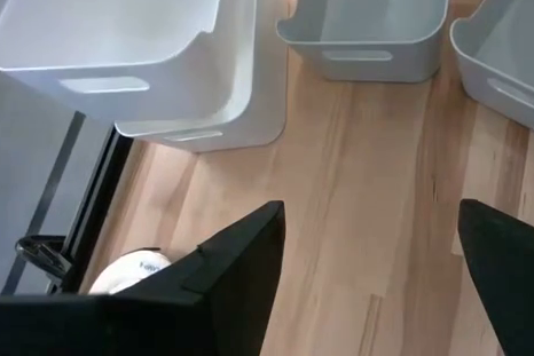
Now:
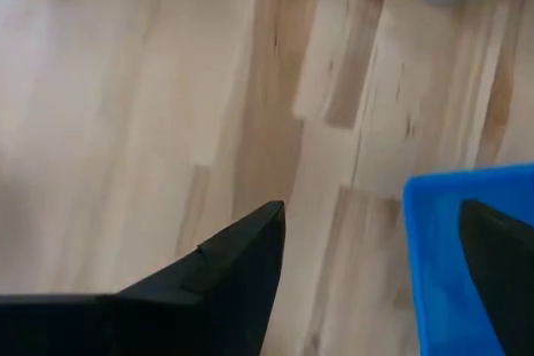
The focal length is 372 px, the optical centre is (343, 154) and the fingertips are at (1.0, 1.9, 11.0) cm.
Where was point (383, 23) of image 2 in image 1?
[529, 169]
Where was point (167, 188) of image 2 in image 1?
[348, 313]
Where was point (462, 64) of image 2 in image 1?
out of view
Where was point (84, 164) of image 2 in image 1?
[285, 291]
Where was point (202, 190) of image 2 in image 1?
[376, 315]
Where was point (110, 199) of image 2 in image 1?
[303, 321]
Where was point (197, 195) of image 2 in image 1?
[372, 320]
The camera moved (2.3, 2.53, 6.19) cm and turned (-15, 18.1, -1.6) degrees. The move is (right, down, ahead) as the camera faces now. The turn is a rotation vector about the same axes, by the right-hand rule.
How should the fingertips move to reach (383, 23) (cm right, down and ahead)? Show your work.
In image 1: (529, 169)
Lens distortion: small
Corrected for the turn = (529, 169) rotated by (15, -18.1, 1.6) degrees = (401, 76)
Parallax in y = 76 - 23 = 53 px
Pixels from centre = 76 - 154 = -78 px
Depth = (focal length · move down - pixels from centre · move ahead) / parallax = (372 · 2.53 - (-78) · 6.19) / 53 = (941.16 - (-482.82)) / 53 = 1423.98 / 53 = 26.9 cm
Right of the camera = (x - centre x) · depth / focal length = (383 - 343) · 26.9 / 372 = 2.9 cm
Down from the camera = (y - centre y) · depth / focal length = (23 - 154) · 26.9 / 372 = -9.5 cm
From the fingertips = (right, down, depth) - fingertips = (2.9, -9.5, 26.9) - (1.0, 1.9, 11.0) = (1.9, -11.4, 15.9) cm
Is that point where the fingertips would close? no
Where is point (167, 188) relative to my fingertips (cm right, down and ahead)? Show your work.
In image 1: (348, 313)
Lens distortion: small
Corrected for the turn = (348, 313) rotated by (15, -18.1, 1.6) degrees = (227, 210)
Parallax in x = 227 - 167 = 60 px
Pixels from centre = 227 - 343 = -116 px
Depth = (focal length · move right - pixels from centre · move ahead) / parallax = (372 · 2.3 - (-116) · 6.19) / 60 = (855.6 - (-718.04)) / 60 = 1573.64 / 60 = 26.2 cm
Right of the camera = (x - centre x) · depth / focal length = (167 - 343) · 26.2 / 372 = -12.4 cm
Down from the camera = (y - centre y) · depth / focal length = (188 - 154) · 26.2 / 372 = 2.4 cm
From the fingertips = (right, down, depth) - fingertips = (-12.4, 2.4, 26.2) - (1.0, 1.9, 11.0) = (-13.4, 0.5, 15.2) cm
Is that point where the fingertips would close? no
